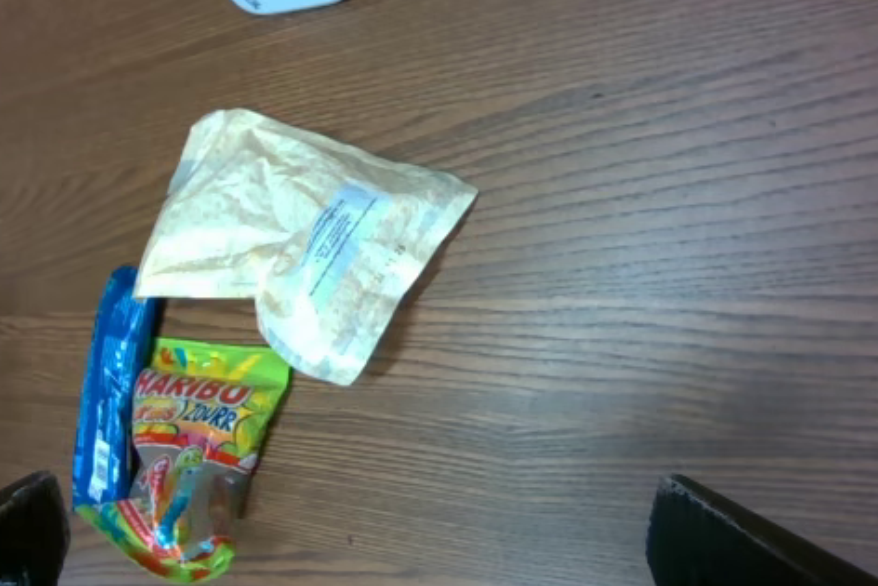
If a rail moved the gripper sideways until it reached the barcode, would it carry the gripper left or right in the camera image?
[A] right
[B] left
[B]
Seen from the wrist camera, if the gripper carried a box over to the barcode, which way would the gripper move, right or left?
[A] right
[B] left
[B]
